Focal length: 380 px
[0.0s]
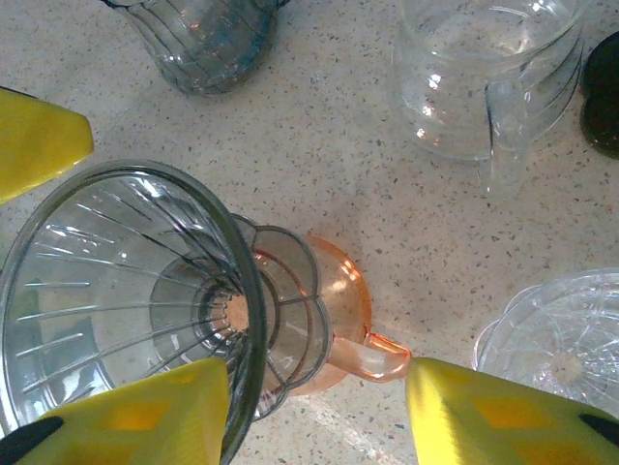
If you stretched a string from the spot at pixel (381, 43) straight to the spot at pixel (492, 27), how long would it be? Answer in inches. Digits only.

2.8

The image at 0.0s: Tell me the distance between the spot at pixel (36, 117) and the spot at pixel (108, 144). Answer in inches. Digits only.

8.5

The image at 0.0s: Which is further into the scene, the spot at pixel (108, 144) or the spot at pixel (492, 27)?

spot at pixel (108, 144)

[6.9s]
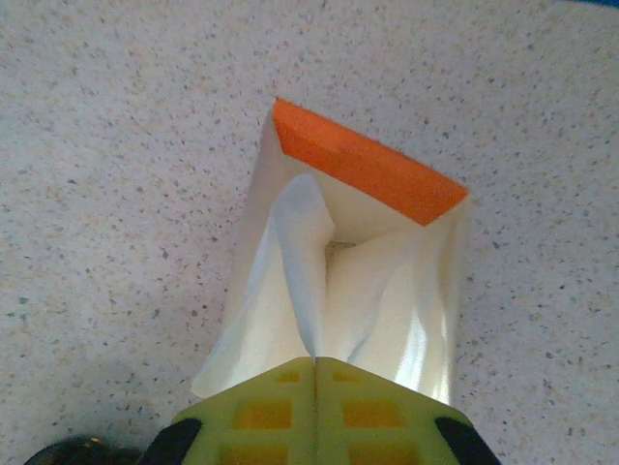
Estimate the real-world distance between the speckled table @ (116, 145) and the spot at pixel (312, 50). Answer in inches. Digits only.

5.4

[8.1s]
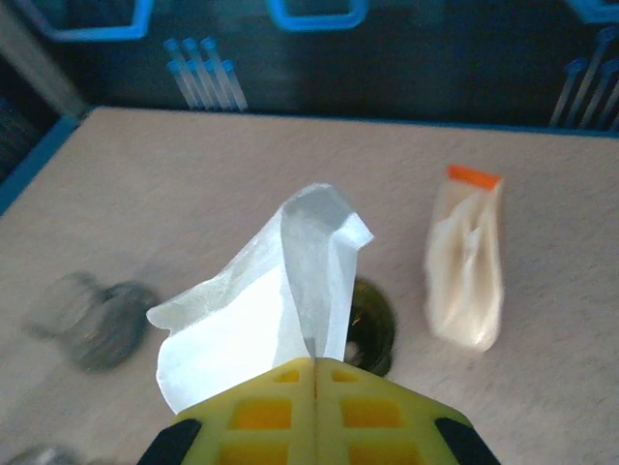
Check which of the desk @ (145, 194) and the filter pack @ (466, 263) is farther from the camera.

desk

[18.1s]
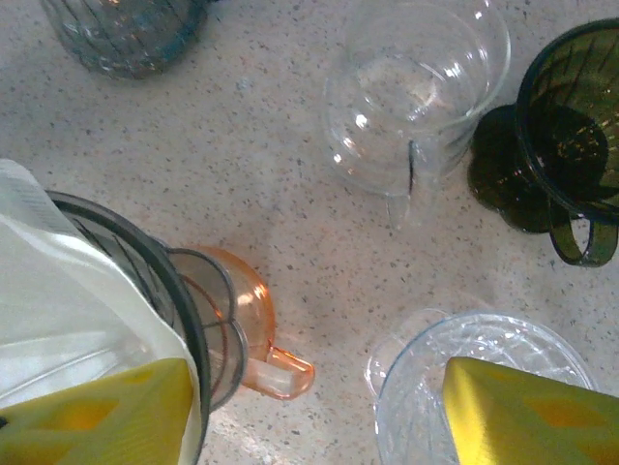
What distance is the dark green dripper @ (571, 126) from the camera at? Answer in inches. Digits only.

9.1

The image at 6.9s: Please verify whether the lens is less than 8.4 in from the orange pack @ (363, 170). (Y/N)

Y

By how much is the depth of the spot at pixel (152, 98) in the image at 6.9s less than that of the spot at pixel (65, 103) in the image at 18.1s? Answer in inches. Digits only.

1.8

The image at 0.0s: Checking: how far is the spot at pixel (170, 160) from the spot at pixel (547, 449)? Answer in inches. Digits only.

12.5

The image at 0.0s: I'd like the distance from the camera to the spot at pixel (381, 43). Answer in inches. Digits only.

10.6

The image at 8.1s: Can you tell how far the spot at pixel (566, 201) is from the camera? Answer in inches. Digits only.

18.1

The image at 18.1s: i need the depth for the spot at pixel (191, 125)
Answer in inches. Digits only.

10.8

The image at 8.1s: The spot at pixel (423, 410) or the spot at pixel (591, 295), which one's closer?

spot at pixel (423, 410)

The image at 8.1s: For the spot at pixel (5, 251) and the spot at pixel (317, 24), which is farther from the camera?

spot at pixel (5, 251)

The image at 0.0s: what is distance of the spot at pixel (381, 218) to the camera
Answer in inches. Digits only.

10.0

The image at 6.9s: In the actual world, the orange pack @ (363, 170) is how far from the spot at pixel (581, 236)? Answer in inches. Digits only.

8.0

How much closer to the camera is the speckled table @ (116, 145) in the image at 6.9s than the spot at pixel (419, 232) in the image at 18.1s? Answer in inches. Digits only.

1.6

